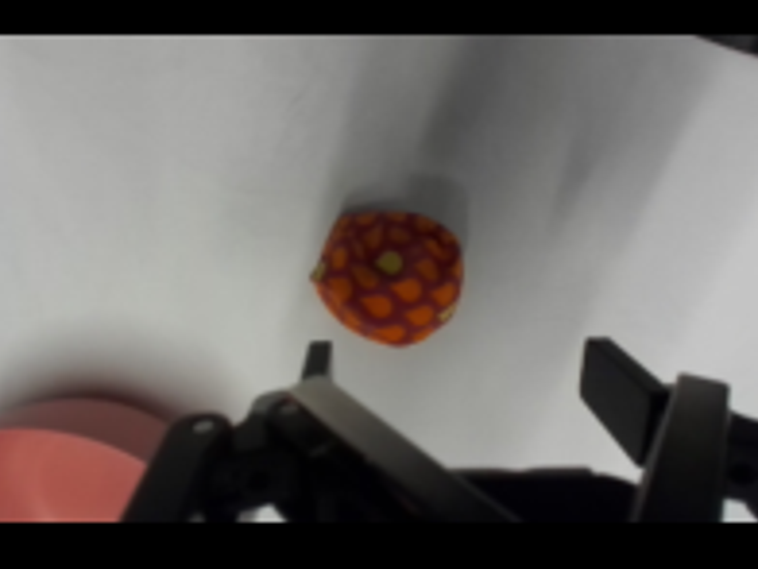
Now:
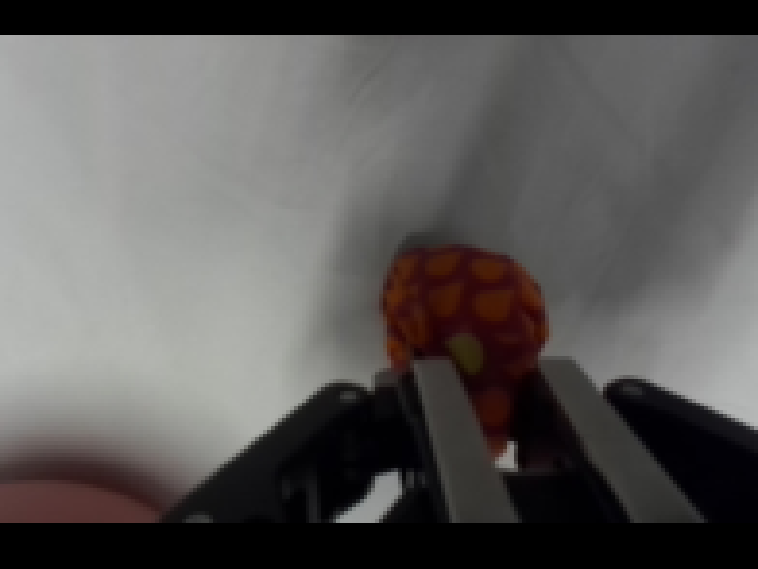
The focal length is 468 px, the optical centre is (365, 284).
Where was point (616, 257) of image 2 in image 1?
[472, 217]
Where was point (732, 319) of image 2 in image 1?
[554, 256]
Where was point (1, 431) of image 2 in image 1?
[42, 366]
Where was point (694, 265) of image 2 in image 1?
[524, 220]
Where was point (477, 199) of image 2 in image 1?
[374, 181]
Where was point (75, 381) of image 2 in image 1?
[97, 325]
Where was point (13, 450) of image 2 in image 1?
[52, 381]
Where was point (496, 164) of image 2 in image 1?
[385, 157]
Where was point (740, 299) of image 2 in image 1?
[557, 243]
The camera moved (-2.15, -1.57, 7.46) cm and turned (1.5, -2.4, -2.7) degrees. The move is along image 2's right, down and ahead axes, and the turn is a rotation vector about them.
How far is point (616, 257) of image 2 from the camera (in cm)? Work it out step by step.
In image 1: (472, 217)
Lens distortion: small
Corrected for the turn = (472, 217) rotated by (-1.5, 2.4, 2.7) degrees = (495, 234)
Parallax in x = 495 − 616 = -121 px
Pixels from centre = 495 − 365 = 130 px
Depth = (focal length × move right − pixels from centre × move ahead) / parallax = (468 × (-2.15) − 130 × 7.46) / (-121) = (-1006.2 − 969.8) / (-121) = -1976 / (-121) = 16.3 cm
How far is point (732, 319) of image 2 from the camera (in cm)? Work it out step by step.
In image 1: (554, 256)
Lens distortion: small
Corrected for the turn = (554, 256) rotated by (-1.5, 2.4, 2.7) degrees = (578, 277)
Parallax in x = 578 − 732 = -154 px
Pixels from centre = 578 − 365 = 213 px
Depth = (focal length × move right − pixels from centre × move ahead) / parallax = (468 × (-2.15) − 213 × 7.46) / (-154) = (-1006.2 − 1588.98) / (-154) = -2595.18 / (-154) = 16.9 cm
